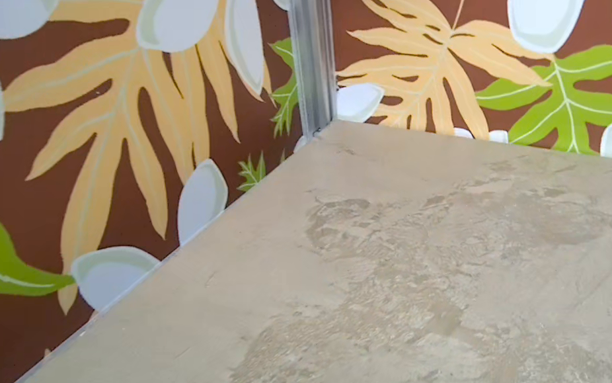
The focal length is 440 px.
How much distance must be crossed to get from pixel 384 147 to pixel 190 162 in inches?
7.74

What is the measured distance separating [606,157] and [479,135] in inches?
6.15

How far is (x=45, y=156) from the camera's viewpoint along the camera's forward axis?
347 mm

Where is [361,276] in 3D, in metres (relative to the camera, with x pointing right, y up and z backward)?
(0.043, -0.058, -0.324)

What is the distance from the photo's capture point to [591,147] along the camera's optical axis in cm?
46.4

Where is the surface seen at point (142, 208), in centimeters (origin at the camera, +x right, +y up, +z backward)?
(-12.6, -1.4, -41.8)

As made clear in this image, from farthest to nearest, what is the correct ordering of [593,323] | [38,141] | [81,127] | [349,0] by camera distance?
1. [349,0]
2. [81,127]
3. [38,141]
4. [593,323]

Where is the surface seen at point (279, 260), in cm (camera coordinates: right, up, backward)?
(-1.5, -5.0, -35.2)

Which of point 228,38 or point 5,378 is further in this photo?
point 228,38

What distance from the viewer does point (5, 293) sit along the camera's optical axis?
1.112 ft

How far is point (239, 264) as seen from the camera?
355 mm

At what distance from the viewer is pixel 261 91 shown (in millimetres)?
535

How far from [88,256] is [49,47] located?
0.454 feet

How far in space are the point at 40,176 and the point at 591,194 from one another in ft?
1.414

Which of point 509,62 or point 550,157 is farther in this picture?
point 509,62

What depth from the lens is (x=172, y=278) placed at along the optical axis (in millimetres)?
353

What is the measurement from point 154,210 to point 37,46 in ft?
0.473

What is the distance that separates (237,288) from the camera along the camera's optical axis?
1.097ft

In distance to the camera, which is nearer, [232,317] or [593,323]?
[593,323]

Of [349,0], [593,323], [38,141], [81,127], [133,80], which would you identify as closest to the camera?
[593,323]

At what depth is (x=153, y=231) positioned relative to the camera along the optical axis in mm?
432

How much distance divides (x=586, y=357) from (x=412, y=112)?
0.390 meters

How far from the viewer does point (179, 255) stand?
0.377 m
